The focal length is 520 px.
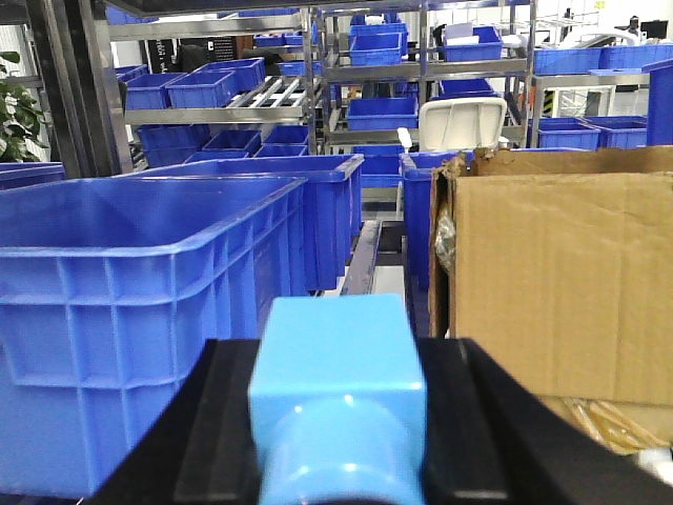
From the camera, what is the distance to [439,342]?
0.108 meters

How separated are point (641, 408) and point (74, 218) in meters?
0.656

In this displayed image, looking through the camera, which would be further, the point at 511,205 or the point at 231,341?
the point at 511,205

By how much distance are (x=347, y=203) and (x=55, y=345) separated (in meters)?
0.529

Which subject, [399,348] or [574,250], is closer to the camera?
[399,348]

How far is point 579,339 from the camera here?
358 mm

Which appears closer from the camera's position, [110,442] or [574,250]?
[110,442]

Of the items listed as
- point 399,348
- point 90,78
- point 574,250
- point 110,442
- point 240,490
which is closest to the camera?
point 240,490

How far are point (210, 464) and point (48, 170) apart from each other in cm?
104.8

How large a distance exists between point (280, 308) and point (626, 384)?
33.6 centimetres

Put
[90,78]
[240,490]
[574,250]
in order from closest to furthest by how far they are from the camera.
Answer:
[240,490]
[574,250]
[90,78]

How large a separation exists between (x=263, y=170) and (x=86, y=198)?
0.447 meters

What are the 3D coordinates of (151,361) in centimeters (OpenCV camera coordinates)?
(-10.5, 7.1, 29.8)

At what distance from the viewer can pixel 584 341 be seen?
1.174 ft

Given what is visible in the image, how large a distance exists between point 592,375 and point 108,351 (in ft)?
1.022

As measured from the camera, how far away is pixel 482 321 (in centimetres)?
37.1

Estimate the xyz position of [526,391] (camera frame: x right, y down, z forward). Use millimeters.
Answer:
(31, 26, 87)

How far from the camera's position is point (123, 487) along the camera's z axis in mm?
71

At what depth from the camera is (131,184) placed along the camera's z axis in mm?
697

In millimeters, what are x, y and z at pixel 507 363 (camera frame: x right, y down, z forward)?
(121, 90, 373)

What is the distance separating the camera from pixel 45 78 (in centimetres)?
86.8

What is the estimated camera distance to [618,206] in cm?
33.9

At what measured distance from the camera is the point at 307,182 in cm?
67.9
